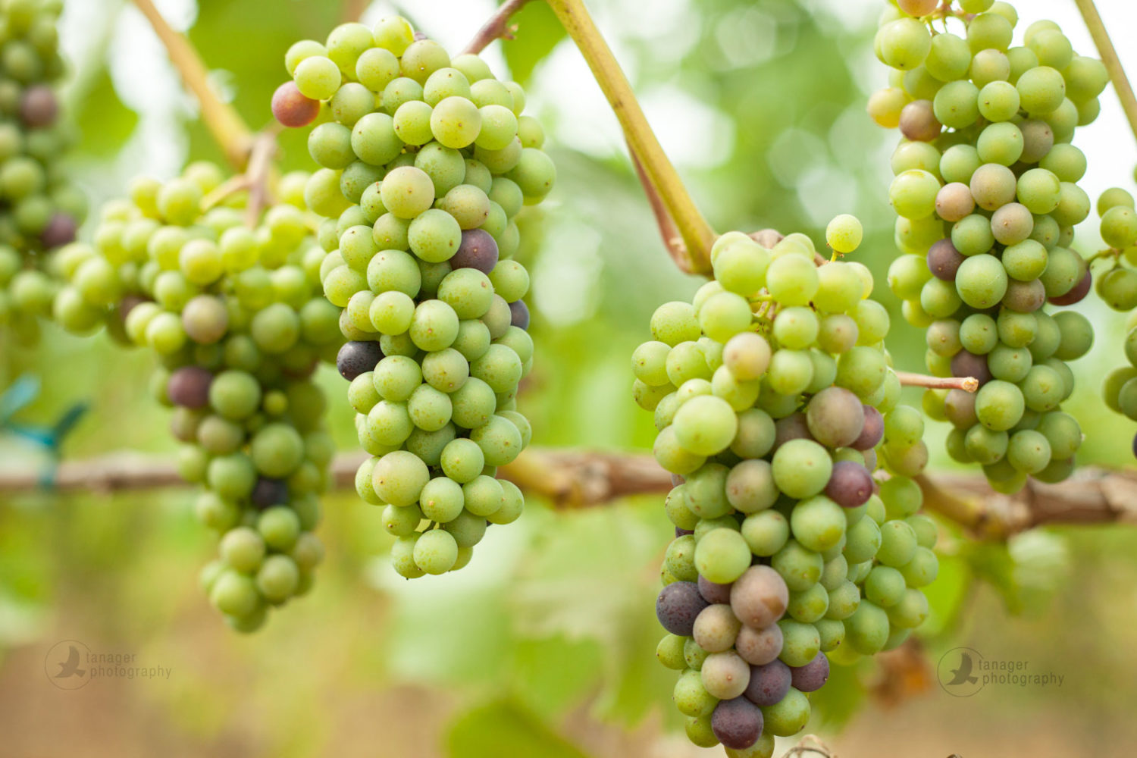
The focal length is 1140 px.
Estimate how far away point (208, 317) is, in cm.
38.3
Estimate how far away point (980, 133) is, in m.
0.324
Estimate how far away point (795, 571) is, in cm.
27.8
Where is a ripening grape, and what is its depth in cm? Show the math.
Pixel: (429, 277)
Endpoints: (393, 17), (465, 562)
Apparent size = sqrt((465 - 393)^2 + (562 - 17)^2) = 550 px
True size: about 14.5 cm
Distance from the camera = focal length * true size / apparent size = 1140 * 14.5 / 550 = 30.1 cm
